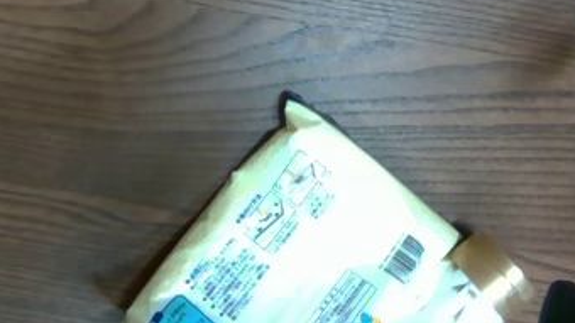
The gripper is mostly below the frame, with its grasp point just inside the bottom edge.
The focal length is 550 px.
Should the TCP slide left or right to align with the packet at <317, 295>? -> Right
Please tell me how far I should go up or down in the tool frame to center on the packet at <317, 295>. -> Down: 15.4 centimeters
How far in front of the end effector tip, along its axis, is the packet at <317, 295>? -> 16.2 centimeters
